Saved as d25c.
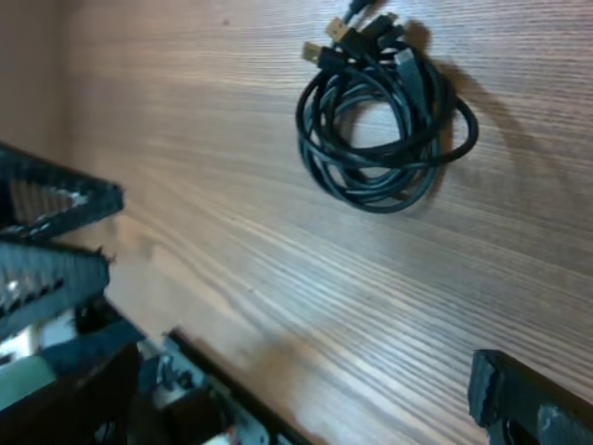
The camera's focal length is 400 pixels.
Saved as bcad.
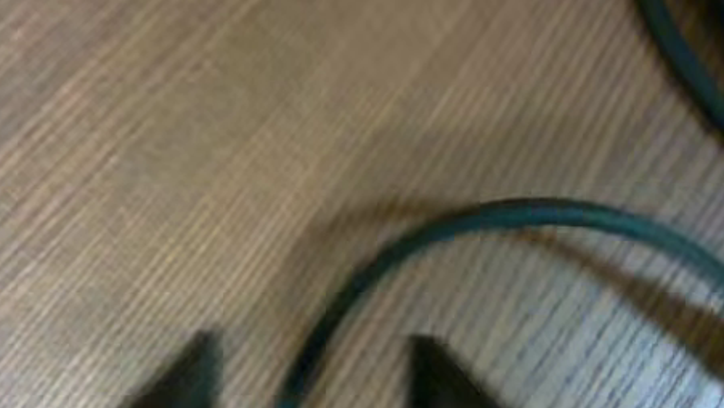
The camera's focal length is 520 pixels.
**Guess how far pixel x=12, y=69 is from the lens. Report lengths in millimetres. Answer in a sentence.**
Along the camera's viewing axis, pixel x=12, y=69 is 136 millimeters out.

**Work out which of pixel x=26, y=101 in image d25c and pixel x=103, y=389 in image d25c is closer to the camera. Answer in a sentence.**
Measured from the camera, the closer of pixel x=26, y=101 in image d25c and pixel x=103, y=389 in image d25c is pixel x=103, y=389 in image d25c.

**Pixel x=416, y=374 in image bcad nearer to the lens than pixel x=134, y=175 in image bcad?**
yes

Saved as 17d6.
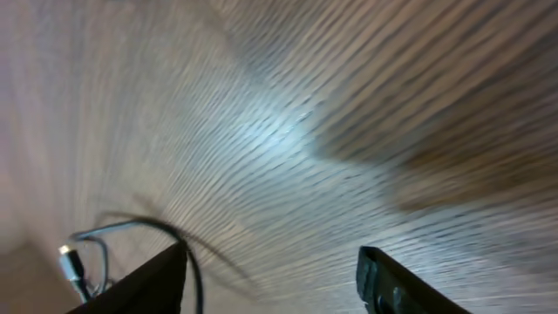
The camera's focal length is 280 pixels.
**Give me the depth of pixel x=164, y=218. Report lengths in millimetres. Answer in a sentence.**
The distance between the lens and pixel x=164, y=218 is 213 millimeters.

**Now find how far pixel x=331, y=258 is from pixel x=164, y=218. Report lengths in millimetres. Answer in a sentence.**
From pixel x=164, y=218 to pixel x=331, y=258 it is 138 millimeters.

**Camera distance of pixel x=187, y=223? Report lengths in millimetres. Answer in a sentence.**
Along the camera's viewing axis, pixel x=187, y=223 is 196 millimeters out.

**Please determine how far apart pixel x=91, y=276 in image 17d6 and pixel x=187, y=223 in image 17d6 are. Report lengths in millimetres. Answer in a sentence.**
The direct distance between pixel x=91, y=276 in image 17d6 and pixel x=187, y=223 in image 17d6 works out to 455 millimeters.

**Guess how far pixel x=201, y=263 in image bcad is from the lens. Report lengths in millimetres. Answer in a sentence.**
From where the picture was taken, pixel x=201, y=263 in image bcad is about 128 millimeters away.

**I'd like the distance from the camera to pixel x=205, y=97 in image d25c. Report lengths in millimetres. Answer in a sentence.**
The camera is separated from pixel x=205, y=97 in image d25c by 461 millimeters.

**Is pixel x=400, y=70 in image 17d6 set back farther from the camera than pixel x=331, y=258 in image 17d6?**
no

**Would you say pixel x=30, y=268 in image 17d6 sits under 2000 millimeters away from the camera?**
yes

